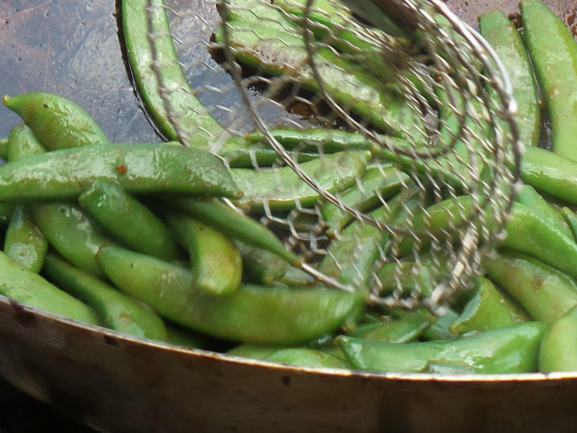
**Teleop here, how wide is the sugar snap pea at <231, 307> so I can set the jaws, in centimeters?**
Roughly 1.3 centimeters

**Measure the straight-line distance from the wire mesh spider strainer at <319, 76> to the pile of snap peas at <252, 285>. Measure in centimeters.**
Roughly 8.4 centimeters

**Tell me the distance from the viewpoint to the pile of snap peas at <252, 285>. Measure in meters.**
Roughly 0.440 meters

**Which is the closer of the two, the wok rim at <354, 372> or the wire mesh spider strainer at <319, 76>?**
The wok rim

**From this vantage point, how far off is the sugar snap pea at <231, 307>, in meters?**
Roughly 0.434 meters

